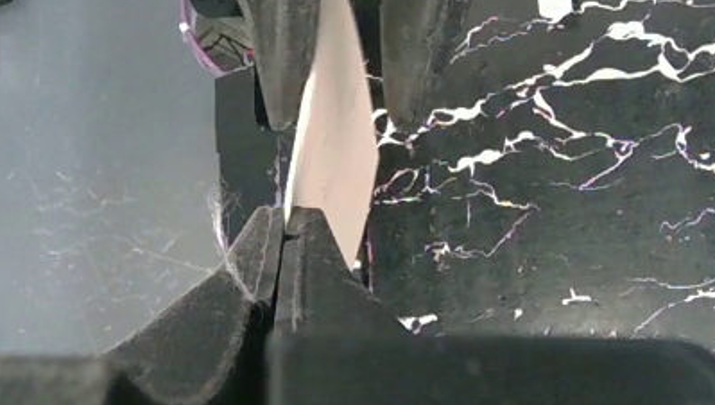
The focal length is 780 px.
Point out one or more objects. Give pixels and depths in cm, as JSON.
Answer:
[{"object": "paper", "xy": [337, 178], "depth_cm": 17.0}]

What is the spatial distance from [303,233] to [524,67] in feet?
1.30

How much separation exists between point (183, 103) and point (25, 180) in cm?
20.8

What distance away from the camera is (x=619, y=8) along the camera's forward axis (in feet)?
1.53

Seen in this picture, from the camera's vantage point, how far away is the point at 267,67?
172 mm

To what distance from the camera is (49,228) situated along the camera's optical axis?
706 millimetres

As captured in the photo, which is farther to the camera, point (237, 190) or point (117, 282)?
point (117, 282)

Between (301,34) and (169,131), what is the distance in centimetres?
51.6

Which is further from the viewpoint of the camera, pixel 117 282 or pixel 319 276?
pixel 117 282

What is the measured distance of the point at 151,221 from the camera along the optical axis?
63.8cm

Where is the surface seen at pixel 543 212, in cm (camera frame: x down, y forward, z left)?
(0.5, 47.0, -11.0)

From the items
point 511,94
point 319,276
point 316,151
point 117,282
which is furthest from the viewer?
point 117,282

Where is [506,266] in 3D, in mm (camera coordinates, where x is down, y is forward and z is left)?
(37, 475, -89)

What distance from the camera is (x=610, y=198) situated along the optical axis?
0.45m

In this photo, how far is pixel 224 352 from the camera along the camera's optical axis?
7.8cm

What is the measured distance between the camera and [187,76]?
650 mm

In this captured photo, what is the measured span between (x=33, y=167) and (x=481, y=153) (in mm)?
459

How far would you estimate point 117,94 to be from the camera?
2.273 ft
